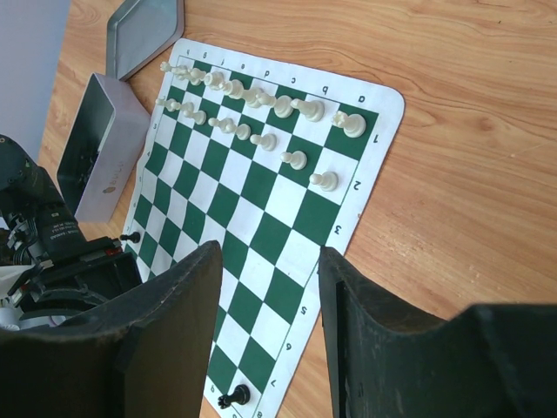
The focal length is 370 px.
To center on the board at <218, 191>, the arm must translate left.
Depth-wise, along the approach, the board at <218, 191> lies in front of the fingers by 18.1 cm.
